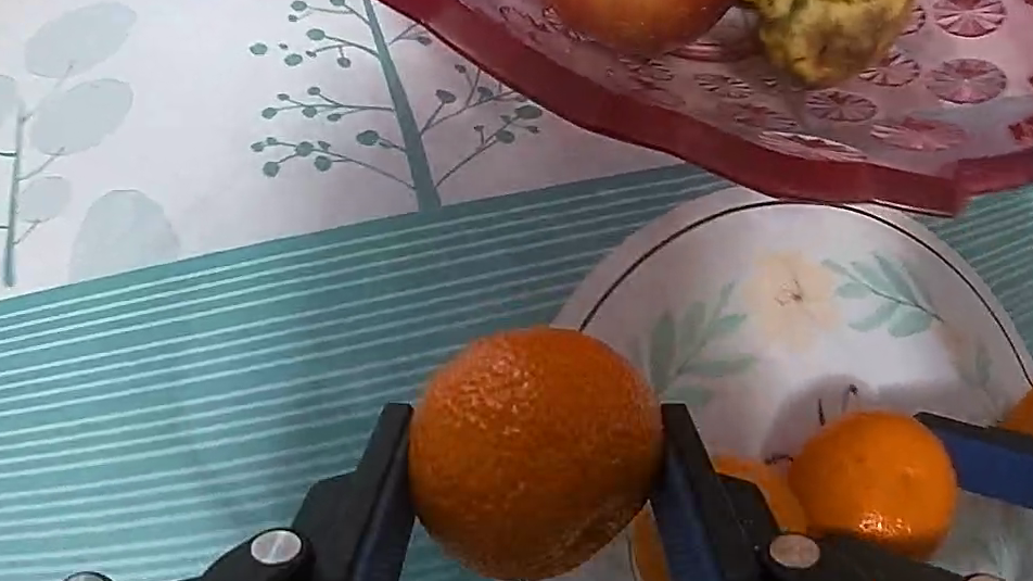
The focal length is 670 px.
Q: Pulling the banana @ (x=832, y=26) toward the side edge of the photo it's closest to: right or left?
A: Right.
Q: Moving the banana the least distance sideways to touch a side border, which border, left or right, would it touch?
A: Right.
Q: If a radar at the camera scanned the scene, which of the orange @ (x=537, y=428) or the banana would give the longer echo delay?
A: The banana.
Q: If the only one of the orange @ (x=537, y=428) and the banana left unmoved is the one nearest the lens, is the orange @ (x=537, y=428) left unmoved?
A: Yes.
